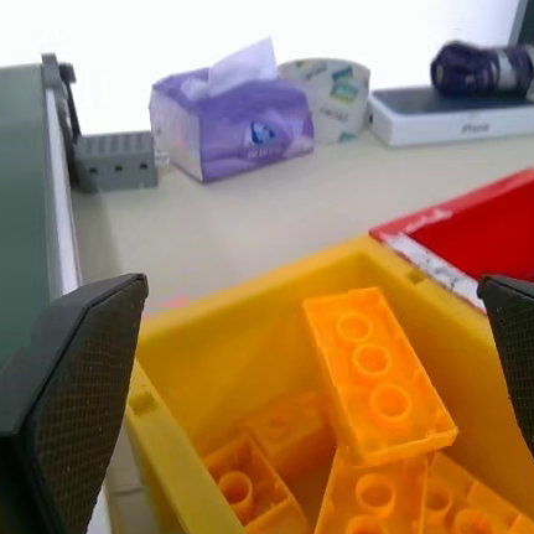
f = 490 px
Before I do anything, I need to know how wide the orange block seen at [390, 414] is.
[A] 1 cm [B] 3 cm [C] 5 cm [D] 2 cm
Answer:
B
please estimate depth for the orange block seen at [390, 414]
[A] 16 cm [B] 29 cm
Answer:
A
